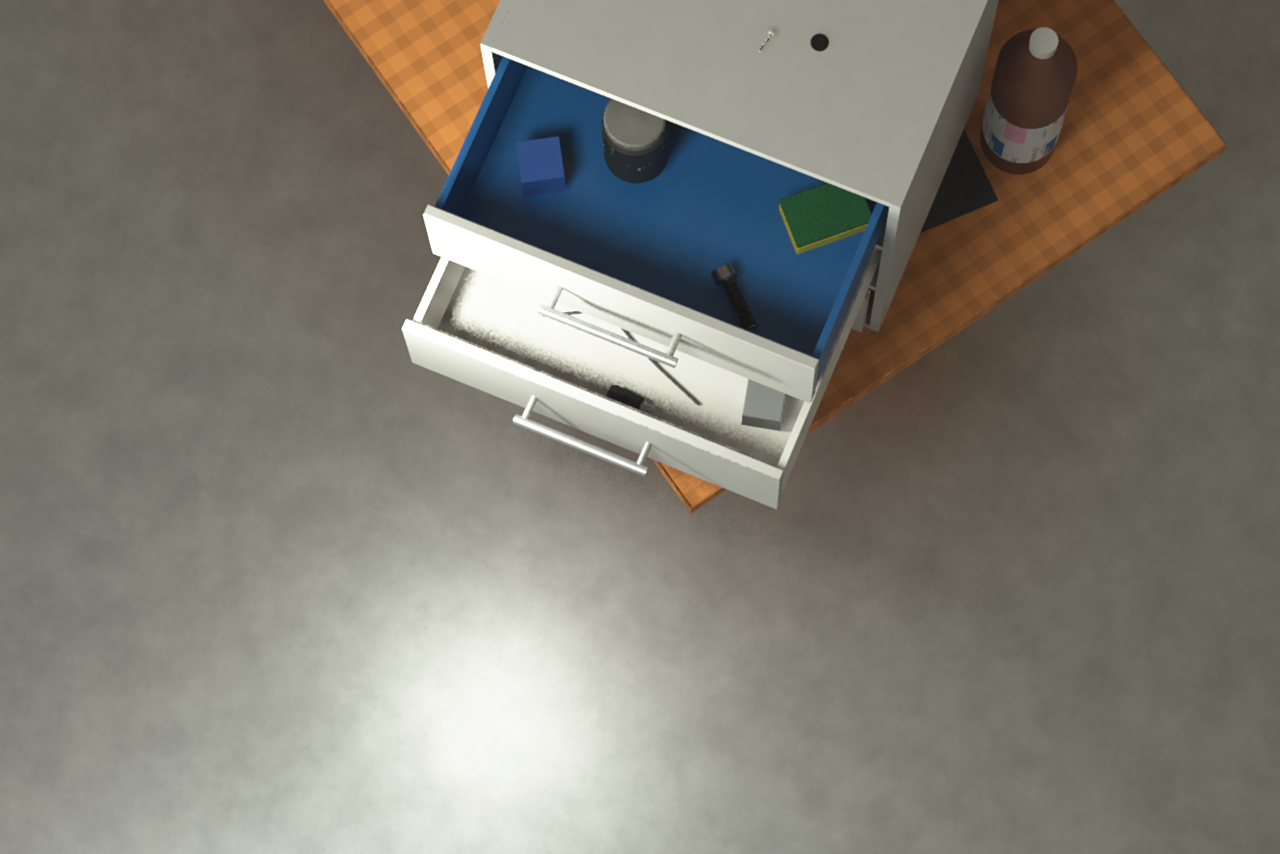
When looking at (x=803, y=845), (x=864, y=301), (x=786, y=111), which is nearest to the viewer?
(x=786, y=111)

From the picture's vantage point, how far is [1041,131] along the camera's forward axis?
376.2 centimetres

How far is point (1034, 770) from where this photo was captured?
4.45 m

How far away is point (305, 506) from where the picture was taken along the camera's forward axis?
4558 millimetres

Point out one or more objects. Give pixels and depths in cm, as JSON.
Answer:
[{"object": "sponge", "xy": [823, 216], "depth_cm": 354.1}, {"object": "bottle", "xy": [1028, 100], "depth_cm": 367.2}]

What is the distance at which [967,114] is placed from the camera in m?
3.88

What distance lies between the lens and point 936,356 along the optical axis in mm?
4595

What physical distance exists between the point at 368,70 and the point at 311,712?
2.972 feet

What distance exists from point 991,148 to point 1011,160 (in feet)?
0.09

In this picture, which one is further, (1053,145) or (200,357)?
(200,357)

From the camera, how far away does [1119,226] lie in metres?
4.64

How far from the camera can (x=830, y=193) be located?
354.7cm

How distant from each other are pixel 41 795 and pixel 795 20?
5.388 feet

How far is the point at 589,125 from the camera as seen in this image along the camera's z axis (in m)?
3.60

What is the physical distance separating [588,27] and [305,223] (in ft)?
4.13

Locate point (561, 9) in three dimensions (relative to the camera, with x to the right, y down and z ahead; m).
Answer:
(-0.081, -0.429, 3.482)

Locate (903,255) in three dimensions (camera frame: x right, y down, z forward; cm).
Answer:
(29.2, -19.0, 375.5)

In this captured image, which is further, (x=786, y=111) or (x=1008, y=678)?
(x=1008, y=678)
